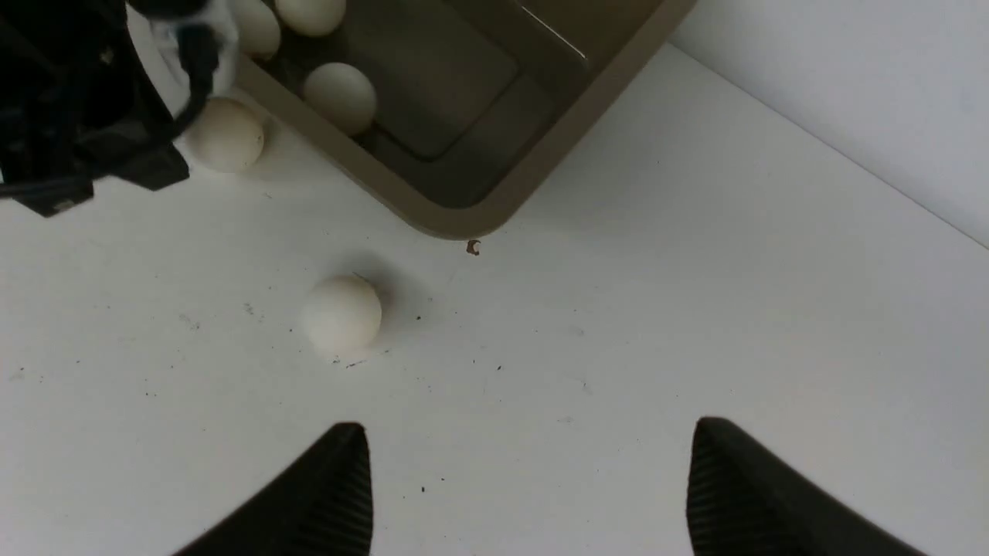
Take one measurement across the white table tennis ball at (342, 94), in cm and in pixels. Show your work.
Real span ≈ 4.0 cm
Edge pixels: (313, 72), (373, 118)
Apparent span = sqrt((373 - 313)^2 + (118 - 72)^2) = 76 px
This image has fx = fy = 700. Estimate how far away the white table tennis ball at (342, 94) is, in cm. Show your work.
Depth = focal length * real span / apparent span = 700 * 4.0 / 76 = 36.8 cm
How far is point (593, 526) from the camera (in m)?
0.38
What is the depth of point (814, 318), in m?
0.44
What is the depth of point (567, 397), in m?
0.40
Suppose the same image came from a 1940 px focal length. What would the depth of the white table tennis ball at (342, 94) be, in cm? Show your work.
Depth = focal length * real span / apparent span = 1940 * 4.0 / 76 = 102.1 cm
